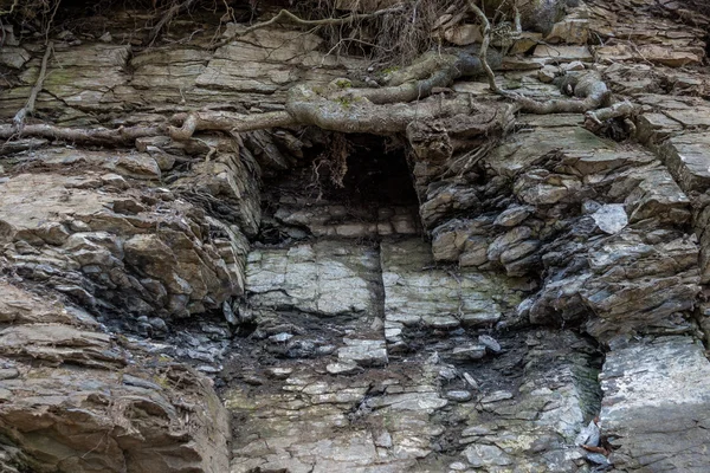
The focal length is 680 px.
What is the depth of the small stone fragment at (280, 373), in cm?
515.6
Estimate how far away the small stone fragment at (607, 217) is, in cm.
536.9
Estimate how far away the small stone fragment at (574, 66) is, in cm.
732.8
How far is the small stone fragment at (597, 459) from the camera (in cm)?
410.9
